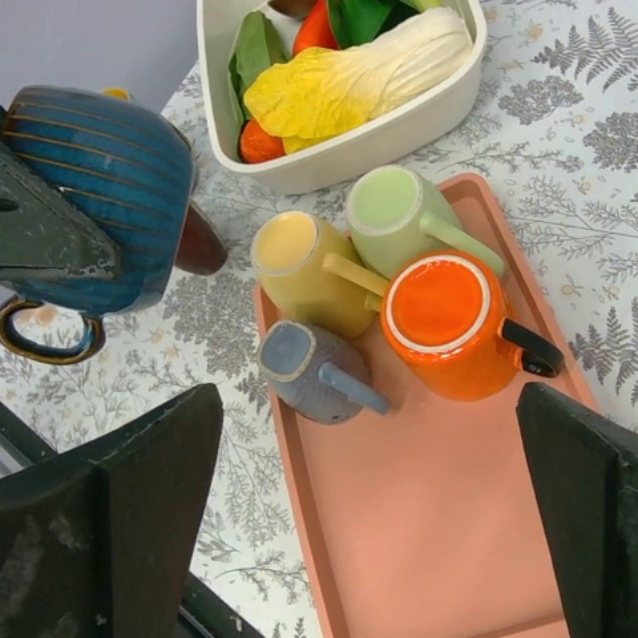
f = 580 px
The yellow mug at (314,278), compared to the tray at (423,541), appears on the left side in the image.
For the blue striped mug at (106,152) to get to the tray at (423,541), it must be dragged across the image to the right.
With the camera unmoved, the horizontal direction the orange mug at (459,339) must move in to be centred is left.
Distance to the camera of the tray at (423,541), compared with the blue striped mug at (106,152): farther.
